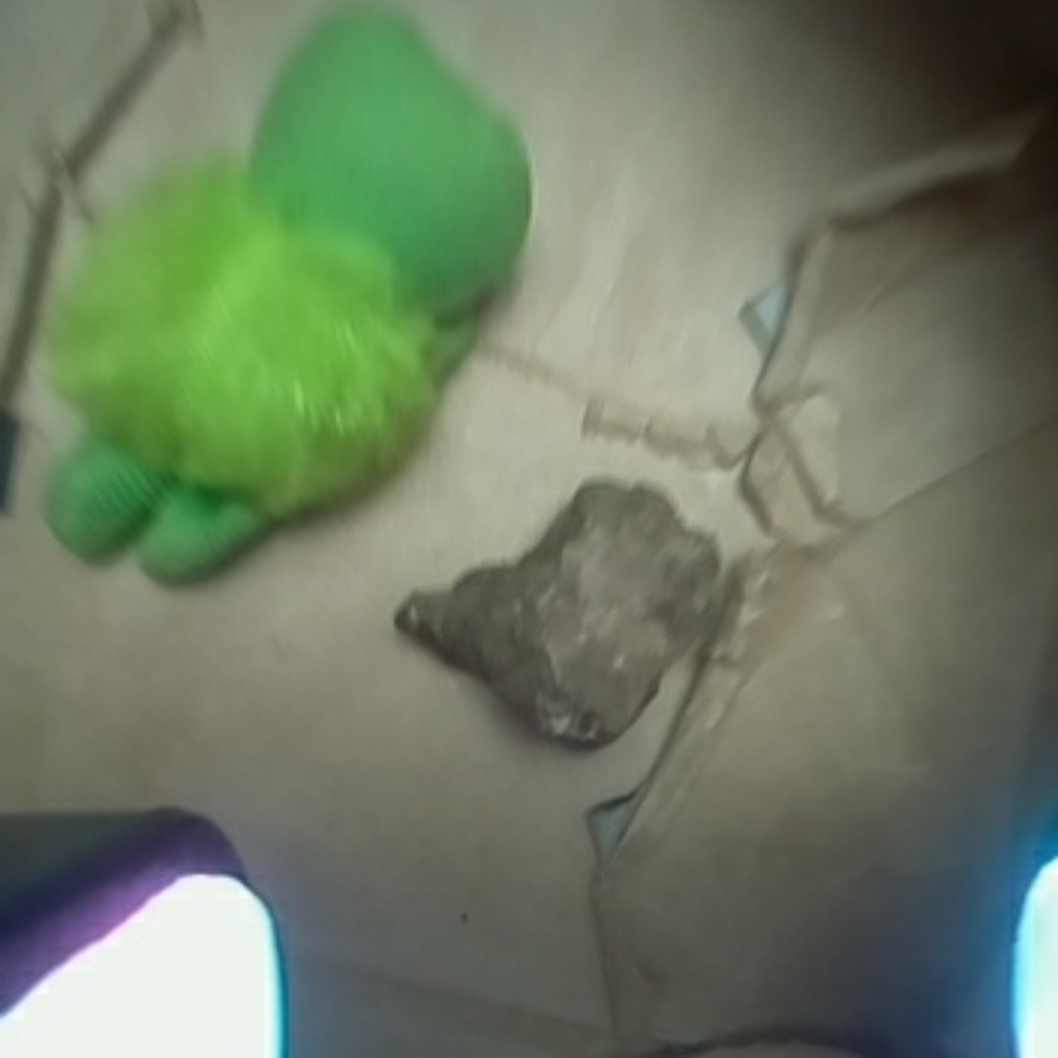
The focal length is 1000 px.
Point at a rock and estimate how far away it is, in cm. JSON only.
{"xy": [578, 626], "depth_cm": 13.7}
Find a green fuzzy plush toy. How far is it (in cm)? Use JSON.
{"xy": [259, 335], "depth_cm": 11.2}
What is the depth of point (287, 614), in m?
0.138
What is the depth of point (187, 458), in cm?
11.6
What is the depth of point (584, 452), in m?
0.146
